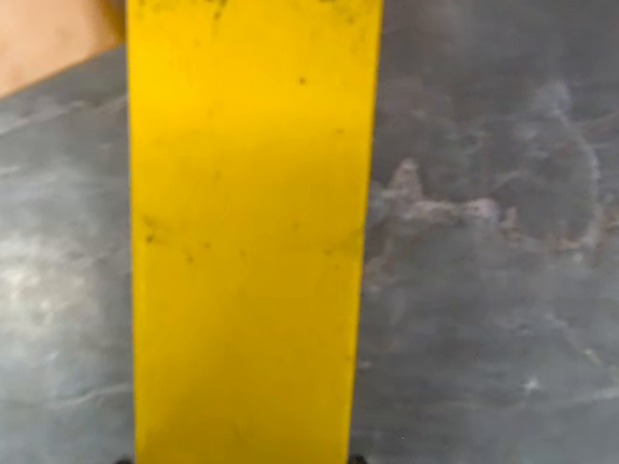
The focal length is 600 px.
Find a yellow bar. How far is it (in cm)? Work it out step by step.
Pixel: (286, 186)
Edge pixels: (134, 296), (359, 302)
Size in the image = √((359 − 134)² + (302 − 296)²) = 225 px
Real size ≈ 3.0 cm
Depth = focal length × real size ÷ size in the image = 600 × 3.0 ÷ 225 = 8.0 cm
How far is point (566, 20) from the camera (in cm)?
9.0
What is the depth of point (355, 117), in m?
0.074
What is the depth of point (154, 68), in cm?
7.2
